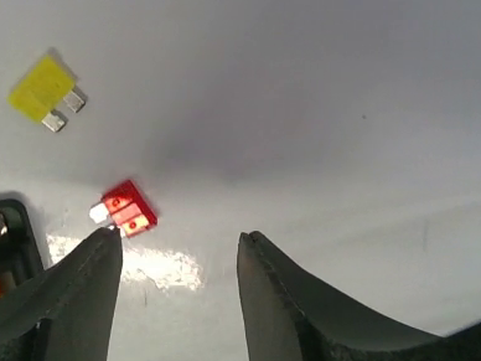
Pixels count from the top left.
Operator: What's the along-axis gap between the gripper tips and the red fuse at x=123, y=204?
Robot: ~0.020 m
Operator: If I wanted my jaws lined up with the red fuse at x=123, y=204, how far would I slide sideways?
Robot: left 0.017 m
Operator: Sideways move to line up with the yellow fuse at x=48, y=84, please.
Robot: left 0.038 m
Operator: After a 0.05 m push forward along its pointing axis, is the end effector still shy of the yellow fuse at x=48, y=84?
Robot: no
